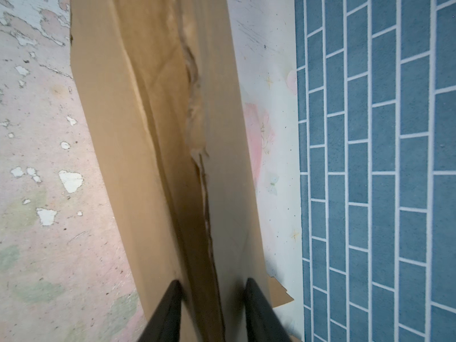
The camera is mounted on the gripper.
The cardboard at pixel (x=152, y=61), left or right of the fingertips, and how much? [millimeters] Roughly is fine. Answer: left 19
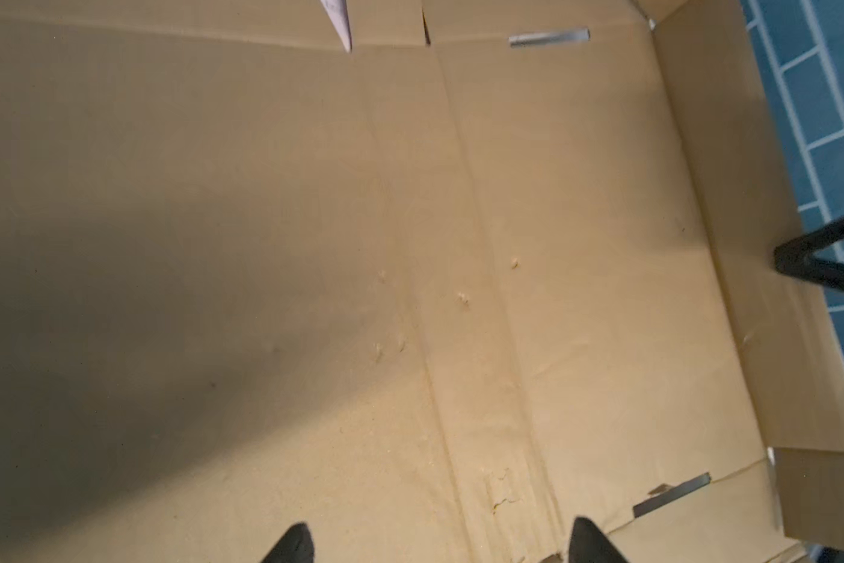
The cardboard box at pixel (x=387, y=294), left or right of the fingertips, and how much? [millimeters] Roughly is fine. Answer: left 23
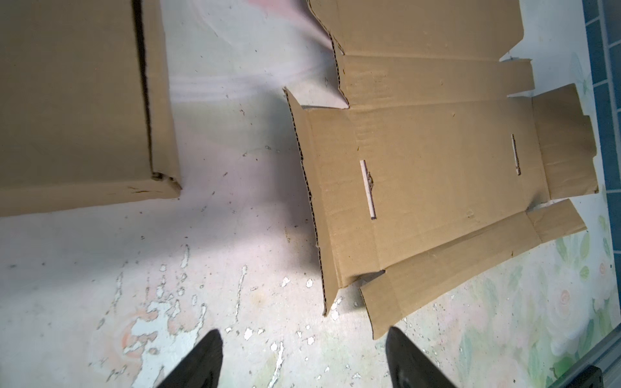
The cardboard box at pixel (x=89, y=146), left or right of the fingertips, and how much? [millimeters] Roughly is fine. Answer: left 104
